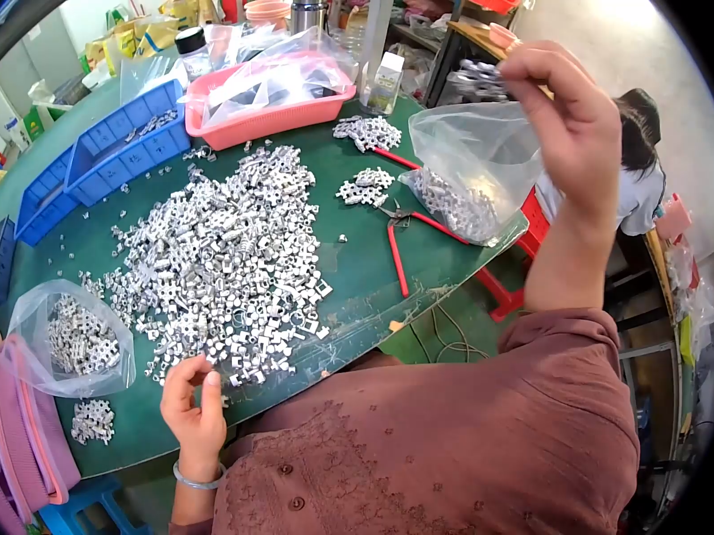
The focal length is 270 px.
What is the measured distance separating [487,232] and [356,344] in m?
0.249

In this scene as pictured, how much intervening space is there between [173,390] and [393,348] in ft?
3.153

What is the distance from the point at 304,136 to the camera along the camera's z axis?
45.0 cm

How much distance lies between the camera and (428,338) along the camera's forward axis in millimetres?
1086

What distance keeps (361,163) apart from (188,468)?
20.00 inches

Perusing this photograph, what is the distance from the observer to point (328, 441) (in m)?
0.203

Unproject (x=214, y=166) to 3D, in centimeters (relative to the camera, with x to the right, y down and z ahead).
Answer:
(-24.4, -17.9, 40.7)

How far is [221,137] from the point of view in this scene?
41.2cm

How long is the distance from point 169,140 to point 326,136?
0.969 feet

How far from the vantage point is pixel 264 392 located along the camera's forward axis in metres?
0.302

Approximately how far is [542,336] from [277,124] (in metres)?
0.496

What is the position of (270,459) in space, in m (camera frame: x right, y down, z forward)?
(-0.073, 0.175, 0.194)

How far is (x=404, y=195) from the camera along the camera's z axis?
1.430ft

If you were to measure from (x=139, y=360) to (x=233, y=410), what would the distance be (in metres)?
0.157

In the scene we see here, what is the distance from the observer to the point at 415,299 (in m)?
0.374

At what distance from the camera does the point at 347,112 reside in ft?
1.663

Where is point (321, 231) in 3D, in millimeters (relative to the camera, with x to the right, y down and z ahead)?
(-50, -52, 388)

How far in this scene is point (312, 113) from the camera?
16.83 inches
